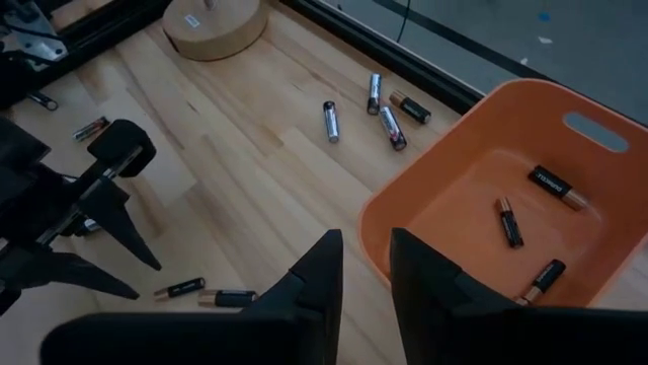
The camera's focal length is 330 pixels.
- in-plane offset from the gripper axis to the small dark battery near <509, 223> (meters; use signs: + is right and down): (0.143, 0.072)
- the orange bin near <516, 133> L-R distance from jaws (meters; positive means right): 0.161
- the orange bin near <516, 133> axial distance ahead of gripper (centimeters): 19.7
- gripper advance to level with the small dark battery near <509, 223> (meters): 0.150
